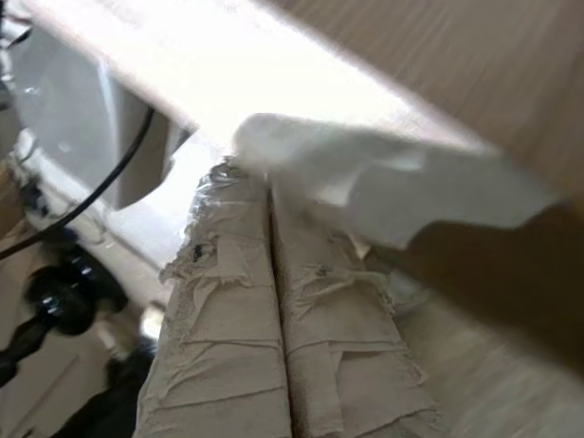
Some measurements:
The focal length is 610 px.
what is distance of the spot at <20, 104> to the camera
A) 103.7 inches
B) 25.2 inches
C) 51.1 inches
D) 12.4 inches
Answer: B
From where this photo was taken, how far away is the spot at <154, 255>?
A) 54.7 inches
B) 26.7 inches
C) 38.3 inches
D) 78.3 inches
Answer: A
Depth estimate for the spot at <44, 209>, please.
A) 59.4 inches
B) 28.2 inches
C) 13.4 inches
D) 125.0 inches
Answer: A
The spot at <144, 153>: less than 30 inches from camera?
A) No
B) Yes
Answer: B
